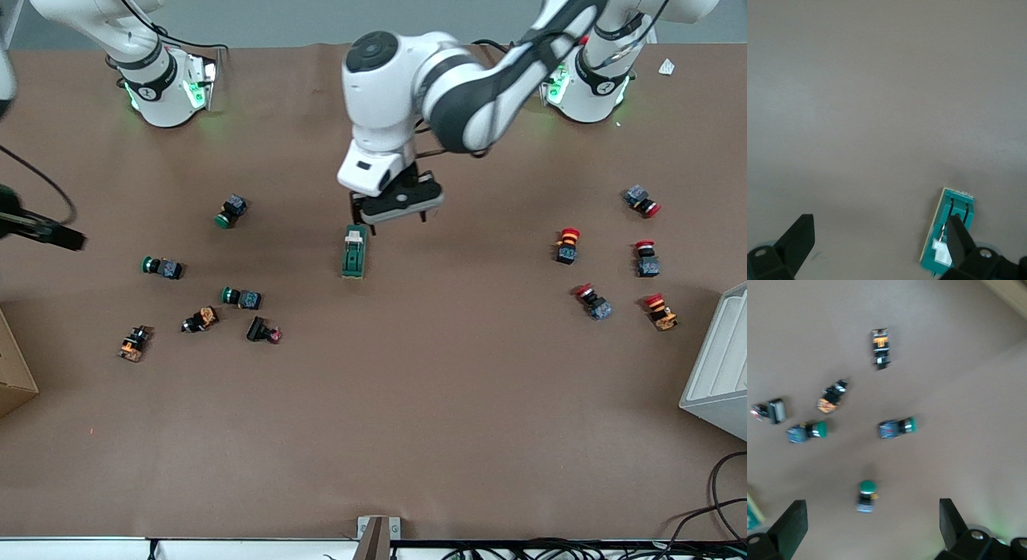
Horizontally, the switch seen at (958, 207) is offset from the gripper to the right.
The approach depth from the fingertips to the switch seen at (958, 207) is about 142 millimeters.
